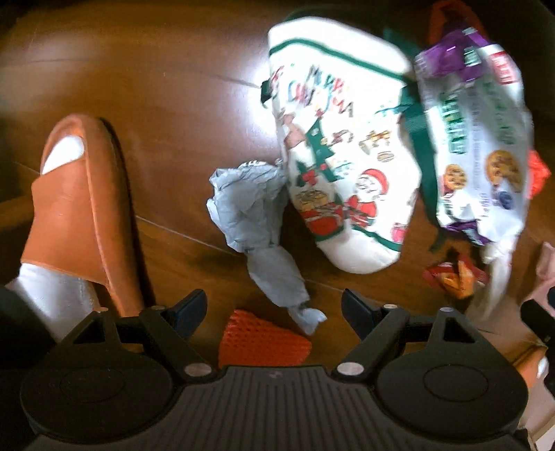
**Range to the wooden floor at pixel (155, 86)? Roughly is fine. Use a full sentence.**
Along the camera's viewing axis, the wooden floor at pixel (155, 86) is 7 in out.

**The surface at (444, 272) — depth? Roughly is fine. Use a full sentence.**
The estimated depth of the surface at (444, 272) from the camera is 8 in.

**Estimate, in the real 3D scene, the distance from the surface at (332, 196) to the wooden floor at pixel (155, 86). Roughly is fine. Use a full sentence.**
In the real scene, the surface at (332, 196) and the wooden floor at pixel (155, 86) are separated by 7 in, point to point.

